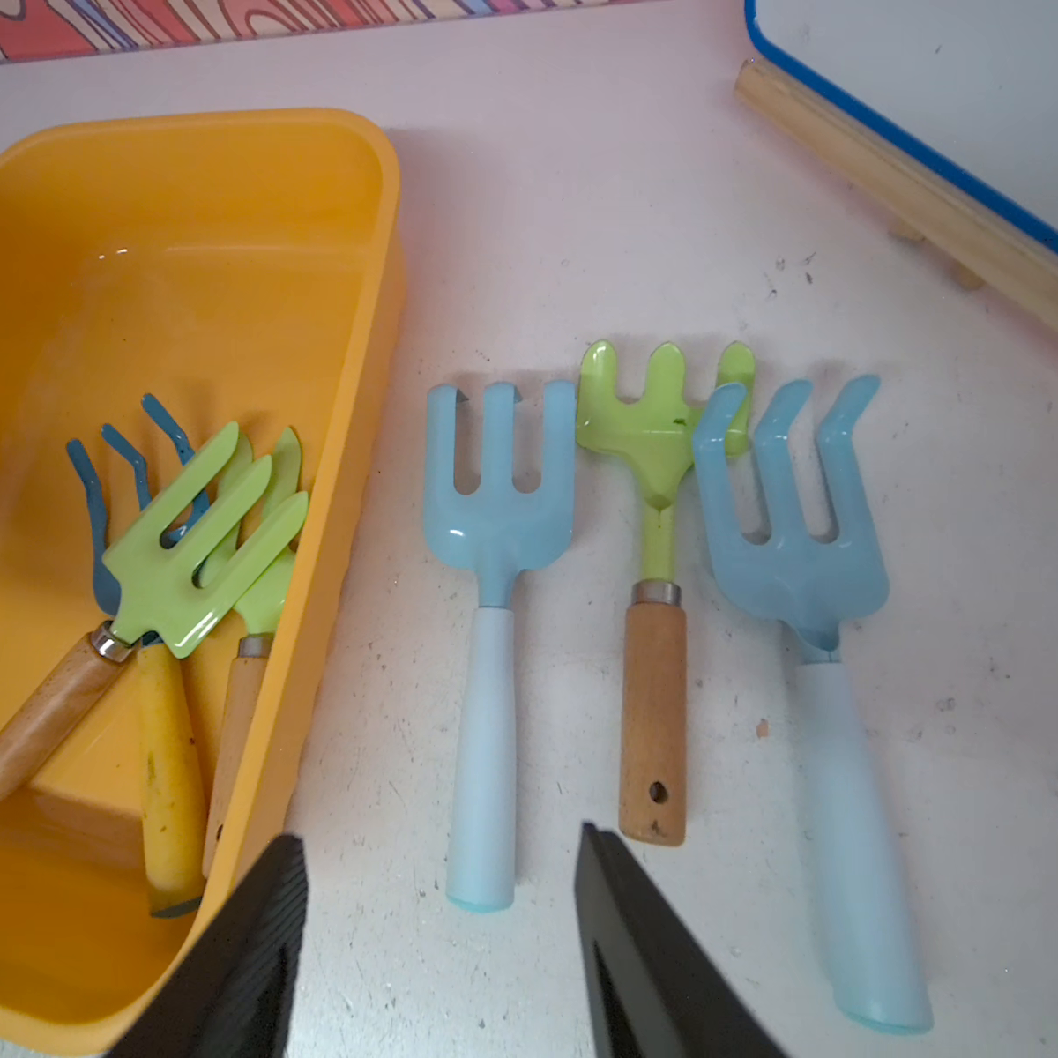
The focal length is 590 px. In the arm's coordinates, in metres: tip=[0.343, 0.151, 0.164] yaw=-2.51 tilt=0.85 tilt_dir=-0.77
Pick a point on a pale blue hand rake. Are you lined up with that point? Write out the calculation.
Pale blue hand rake: at (804, 582)
Spot straight below the gripper: (525, 811)
Error right in the picture ≈ 0.111 m
Error up in the picture ≈ 0.077 m
Picture right, in the arm's axes = (cos(yaw), sin(yaw)) = (cos(-2.51), sin(-2.51)) = (-0.807, -0.590)
Picture up, in the arm's axes = (-sin(yaw), cos(yaw)) = (0.590, -0.807)
Move = error right × picture right + error up × picture up = 0.111 × (-0.807, -0.590) + 0.077 × (0.590, -0.807) = (-0.044, -0.128) m
Target = tip + move = (0.343, 0.151) + (-0.044, -0.128) = (0.299, 0.023) m
Distance to move = √((-0.044)² + (-0.128)²) = 0.135 m
Lined up (within 0.02 m)? 0.135 ≥ 0.02, so no
